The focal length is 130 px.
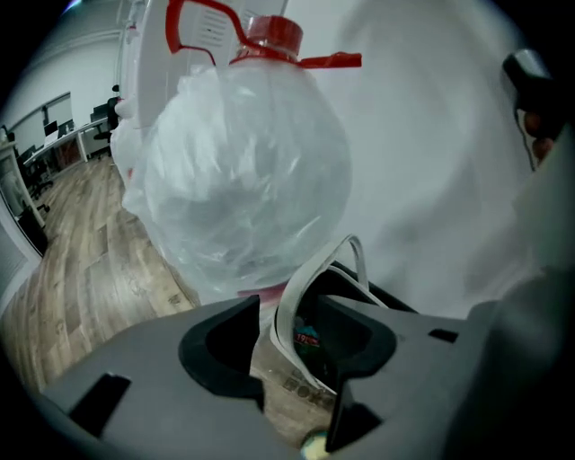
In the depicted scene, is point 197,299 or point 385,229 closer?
point 385,229

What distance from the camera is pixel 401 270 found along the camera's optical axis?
0.821ft

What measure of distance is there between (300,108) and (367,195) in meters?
0.240

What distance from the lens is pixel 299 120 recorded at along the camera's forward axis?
0.250m

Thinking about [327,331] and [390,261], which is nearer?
[327,331]

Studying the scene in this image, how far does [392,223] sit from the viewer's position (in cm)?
24.7

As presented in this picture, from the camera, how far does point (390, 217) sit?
0.246 m

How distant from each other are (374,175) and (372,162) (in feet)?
0.089

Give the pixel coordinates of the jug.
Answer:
(247, 171)

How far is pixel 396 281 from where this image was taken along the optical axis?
0.256 m

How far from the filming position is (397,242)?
25.0 centimetres

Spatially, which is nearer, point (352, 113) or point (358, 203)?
point (352, 113)

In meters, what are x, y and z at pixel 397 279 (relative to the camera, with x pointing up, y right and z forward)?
(-0.116, 0.258, 0.255)

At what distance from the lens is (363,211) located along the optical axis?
10.91 inches

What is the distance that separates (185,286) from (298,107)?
557 mm

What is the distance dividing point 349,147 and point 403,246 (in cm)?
24.0

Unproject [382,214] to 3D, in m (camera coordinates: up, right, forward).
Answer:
(0.034, 0.204, 0.255)

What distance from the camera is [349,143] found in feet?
0.764
